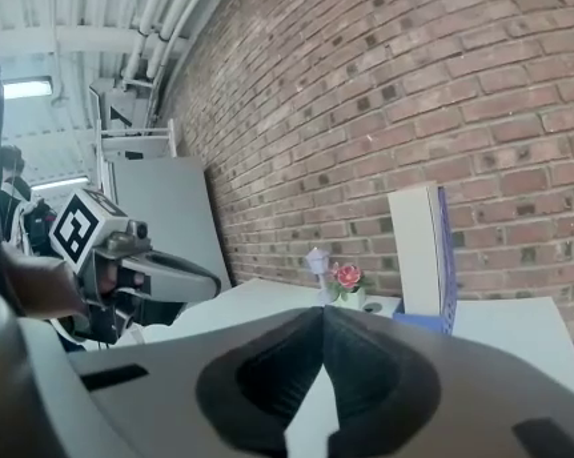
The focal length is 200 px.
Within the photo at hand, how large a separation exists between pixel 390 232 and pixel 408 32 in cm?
55.3

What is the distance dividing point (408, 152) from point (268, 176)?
0.56 m

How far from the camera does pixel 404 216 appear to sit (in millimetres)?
256

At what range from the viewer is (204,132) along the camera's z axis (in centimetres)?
121.4

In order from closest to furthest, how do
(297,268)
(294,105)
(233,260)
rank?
(294,105)
(297,268)
(233,260)

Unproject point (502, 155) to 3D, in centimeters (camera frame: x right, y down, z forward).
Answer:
(45.4, -15.2, 26.1)

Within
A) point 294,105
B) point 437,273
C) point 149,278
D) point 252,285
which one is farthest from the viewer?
point 252,285

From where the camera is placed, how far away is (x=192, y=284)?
8.01 inches

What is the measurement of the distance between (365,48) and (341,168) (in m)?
0.37

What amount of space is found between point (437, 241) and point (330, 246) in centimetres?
44.8

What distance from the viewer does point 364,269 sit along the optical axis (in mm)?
607

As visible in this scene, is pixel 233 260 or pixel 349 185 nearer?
pixel 349 185

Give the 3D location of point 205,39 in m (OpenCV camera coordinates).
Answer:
(-0.628, -1.278, 1.034)

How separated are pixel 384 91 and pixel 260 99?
0.54 m

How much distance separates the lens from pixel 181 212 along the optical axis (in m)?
1.09

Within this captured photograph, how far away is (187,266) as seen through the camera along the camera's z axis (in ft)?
0.82

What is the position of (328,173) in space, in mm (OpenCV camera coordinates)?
(130, -177, 616)

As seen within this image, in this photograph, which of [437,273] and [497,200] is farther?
[497,200]

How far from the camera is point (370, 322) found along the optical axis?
0.08 meters

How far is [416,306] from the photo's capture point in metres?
0.27

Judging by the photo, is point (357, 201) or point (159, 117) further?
point (159, 117)

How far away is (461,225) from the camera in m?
0.37

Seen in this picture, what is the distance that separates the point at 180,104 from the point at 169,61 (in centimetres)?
56.4
